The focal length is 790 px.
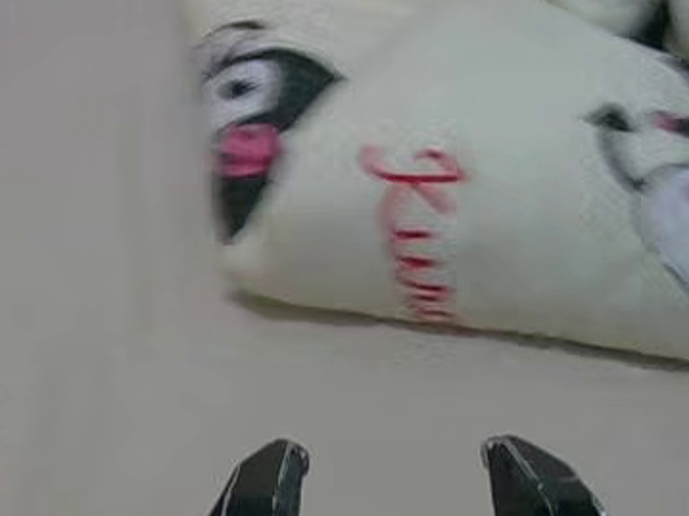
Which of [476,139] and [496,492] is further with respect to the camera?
[476,139]

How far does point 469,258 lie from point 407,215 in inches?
1.43

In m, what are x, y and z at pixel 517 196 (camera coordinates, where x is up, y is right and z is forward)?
(0.029, 0.082, 0.382)

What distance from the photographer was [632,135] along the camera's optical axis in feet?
1.287

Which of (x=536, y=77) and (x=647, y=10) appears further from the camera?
(x=647, y=10)

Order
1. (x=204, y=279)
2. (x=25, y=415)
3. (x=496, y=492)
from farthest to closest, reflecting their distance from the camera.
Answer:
(x=204, y=279) > (x=25, y=415) > (x=496, y=492)

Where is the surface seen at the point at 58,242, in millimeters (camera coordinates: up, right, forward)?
(9, -176, 486)

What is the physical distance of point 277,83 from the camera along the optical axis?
1.698ft

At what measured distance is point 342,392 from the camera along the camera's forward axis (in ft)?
1.292

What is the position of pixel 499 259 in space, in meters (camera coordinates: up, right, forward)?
(-0.001, 0.075, 0.386)

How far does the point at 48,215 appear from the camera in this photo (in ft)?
1.662

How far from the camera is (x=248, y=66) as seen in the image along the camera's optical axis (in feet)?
1.764

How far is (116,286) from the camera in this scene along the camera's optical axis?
45.5 cm

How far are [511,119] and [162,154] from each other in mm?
261

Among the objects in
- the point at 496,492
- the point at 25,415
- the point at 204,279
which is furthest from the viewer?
the point at 204,279

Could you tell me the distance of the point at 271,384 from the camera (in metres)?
0.398

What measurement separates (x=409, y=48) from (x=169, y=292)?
19.2cm

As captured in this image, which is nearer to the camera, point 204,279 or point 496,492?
point 496,492

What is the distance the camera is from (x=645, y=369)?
40.5 centimetres

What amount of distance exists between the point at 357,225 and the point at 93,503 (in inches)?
7.10

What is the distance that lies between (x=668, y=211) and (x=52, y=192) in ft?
1.235

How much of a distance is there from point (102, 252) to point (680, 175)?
0.323 meters

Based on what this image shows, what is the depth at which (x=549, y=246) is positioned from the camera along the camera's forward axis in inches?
14.98
